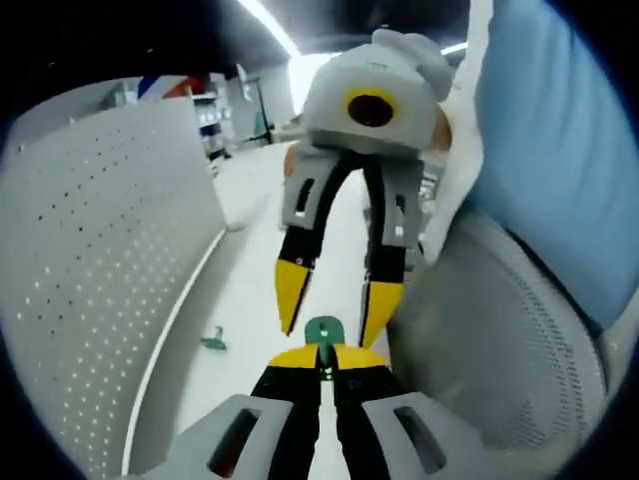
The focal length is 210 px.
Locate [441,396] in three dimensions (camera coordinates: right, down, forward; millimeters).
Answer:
(132, 167, 161)

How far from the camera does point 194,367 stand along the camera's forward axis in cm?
22.9

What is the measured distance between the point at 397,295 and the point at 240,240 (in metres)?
0.44

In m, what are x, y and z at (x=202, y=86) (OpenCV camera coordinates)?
(-2.492, -3.274, 2.957)

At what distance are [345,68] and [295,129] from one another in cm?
347.6

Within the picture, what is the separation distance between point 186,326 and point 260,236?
27.1cm

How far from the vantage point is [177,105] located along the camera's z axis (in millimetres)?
302

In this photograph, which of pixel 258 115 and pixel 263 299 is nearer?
pixel 263 299

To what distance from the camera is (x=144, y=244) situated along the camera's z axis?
257 mm

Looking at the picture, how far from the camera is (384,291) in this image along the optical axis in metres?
0.12

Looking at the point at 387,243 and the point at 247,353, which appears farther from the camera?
the point at 247,353

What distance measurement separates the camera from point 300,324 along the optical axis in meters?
0.29

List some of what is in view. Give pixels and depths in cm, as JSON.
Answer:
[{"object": "green hook assembly", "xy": [321, 330], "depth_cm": 12.4}, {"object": "white table", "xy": [250, 290], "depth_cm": 35.2}]

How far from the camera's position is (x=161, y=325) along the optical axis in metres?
0.27

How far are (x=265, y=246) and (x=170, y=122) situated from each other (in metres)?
0.35

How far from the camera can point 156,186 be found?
0.929ft

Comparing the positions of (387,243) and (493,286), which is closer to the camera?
(387,243)

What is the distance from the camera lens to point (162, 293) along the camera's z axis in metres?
0.29
